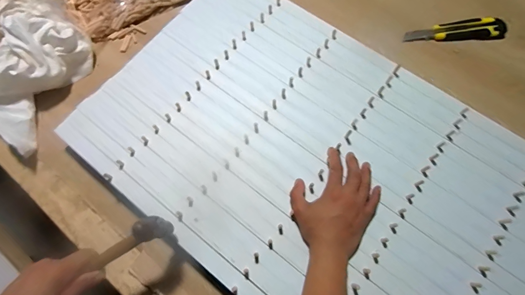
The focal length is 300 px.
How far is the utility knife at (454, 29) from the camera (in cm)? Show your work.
Edge pixels: (405, 32), (506, 29)
Real size across the view ≈ 20.2 cm
Apparent size = sqrt((506 - 405)^2 + (32 - 29)^2) = 101 px
Distance = focal length * real size / apparent size = 300 * 20.2 / 101 = 60.0 cm
